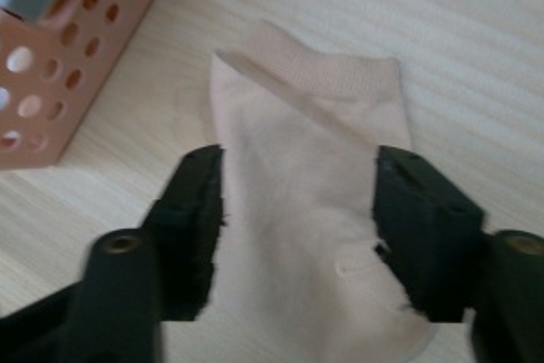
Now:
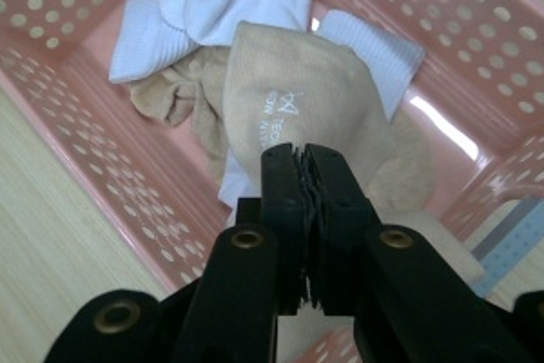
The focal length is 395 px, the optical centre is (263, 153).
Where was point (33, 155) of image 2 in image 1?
out of view
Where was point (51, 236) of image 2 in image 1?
out of view
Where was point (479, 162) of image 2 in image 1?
out of view
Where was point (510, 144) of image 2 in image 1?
out of view
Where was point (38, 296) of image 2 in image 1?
out of view
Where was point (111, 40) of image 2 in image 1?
out of view
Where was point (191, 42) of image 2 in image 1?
out of view
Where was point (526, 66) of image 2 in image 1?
out of view
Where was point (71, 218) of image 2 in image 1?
out of view
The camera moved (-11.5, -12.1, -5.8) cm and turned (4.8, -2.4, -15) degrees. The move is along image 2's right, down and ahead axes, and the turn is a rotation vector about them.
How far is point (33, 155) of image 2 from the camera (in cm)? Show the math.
Same point in image 1: out of view, so can't triangulate
Depth by eye ≈ 29.2 cm
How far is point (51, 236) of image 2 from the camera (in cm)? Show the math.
Same point in image 1: out of view, so can't triangulate
Depth by eye ≈ 27.9 cm
